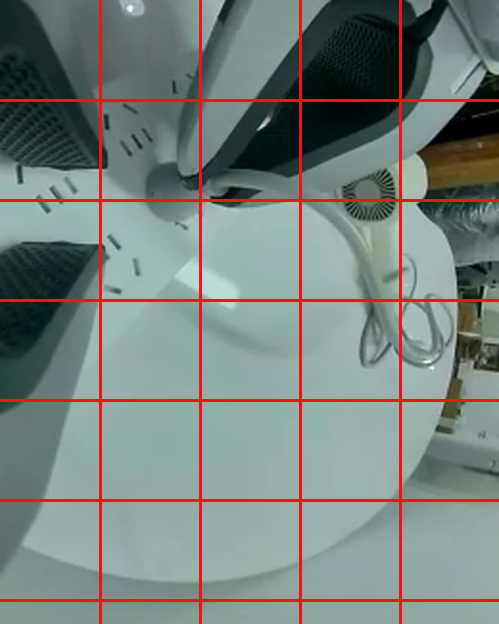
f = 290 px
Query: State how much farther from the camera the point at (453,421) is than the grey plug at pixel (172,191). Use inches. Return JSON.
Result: {"value_in": 138.2}
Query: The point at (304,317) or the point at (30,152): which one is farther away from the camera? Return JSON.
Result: {"value": "point at (304,317)"}
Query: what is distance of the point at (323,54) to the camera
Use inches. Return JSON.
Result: {"value_in": 3.7}
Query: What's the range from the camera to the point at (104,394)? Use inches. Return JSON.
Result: {"value_in": 5.9}
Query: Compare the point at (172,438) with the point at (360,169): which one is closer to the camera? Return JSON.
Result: {"value": "point at (360,169)"}
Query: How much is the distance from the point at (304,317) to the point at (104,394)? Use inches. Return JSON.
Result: {"value_in": 6.5}
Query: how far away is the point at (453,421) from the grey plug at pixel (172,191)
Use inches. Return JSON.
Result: {"value_in": 187.5}
